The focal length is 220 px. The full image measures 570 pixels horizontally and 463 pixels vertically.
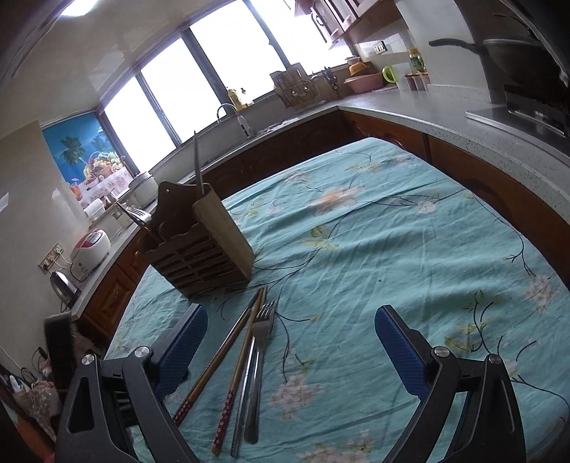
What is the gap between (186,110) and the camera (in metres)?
1.699

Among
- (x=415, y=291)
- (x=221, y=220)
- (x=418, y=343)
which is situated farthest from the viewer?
(x=221, y=220)

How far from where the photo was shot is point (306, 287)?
257 mm

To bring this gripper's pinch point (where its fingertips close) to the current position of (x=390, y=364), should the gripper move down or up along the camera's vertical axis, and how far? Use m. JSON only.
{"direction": "down", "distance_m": 0.062}

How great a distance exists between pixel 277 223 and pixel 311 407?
0.311m

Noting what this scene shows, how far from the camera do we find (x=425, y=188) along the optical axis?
283 millimetres

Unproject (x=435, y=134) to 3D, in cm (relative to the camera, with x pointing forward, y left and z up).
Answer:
(34.3, -30.7, 23.1)

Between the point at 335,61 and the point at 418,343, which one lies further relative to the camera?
the point at 335,61

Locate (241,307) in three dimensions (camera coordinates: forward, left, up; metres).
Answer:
(0.281, 0.064, -0.084)

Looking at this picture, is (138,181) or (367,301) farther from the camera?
(138,181)

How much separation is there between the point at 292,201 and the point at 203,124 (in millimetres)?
1929

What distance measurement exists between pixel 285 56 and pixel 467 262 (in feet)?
6.964

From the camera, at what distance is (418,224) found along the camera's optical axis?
243 millimetres

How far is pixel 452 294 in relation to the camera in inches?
6.12

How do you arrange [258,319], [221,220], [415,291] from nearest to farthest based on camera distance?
[415,291], [258,319], [221,220]

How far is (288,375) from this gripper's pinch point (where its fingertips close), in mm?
101

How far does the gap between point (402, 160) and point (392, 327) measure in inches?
15.58

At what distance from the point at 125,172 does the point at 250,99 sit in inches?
61.96

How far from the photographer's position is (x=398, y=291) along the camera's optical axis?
19.4 cm

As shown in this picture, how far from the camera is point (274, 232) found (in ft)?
1.266

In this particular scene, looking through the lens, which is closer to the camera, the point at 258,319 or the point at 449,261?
the point at 449,261

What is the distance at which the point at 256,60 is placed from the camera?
1447 millimetres

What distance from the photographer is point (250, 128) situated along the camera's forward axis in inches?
61.66

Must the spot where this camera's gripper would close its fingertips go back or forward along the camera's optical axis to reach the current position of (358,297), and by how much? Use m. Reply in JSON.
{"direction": "forward", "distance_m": 0.085}

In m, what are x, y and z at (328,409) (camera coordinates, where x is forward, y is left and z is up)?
(0.140, -0.032, -0.134)

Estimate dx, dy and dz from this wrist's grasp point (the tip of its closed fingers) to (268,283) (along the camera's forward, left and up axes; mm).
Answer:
(166, 30, -17)

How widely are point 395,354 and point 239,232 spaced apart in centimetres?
29.0
